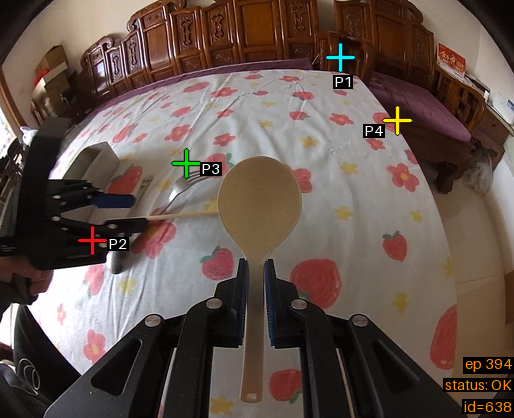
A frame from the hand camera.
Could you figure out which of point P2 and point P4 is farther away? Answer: point P4
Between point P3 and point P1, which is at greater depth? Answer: point P1
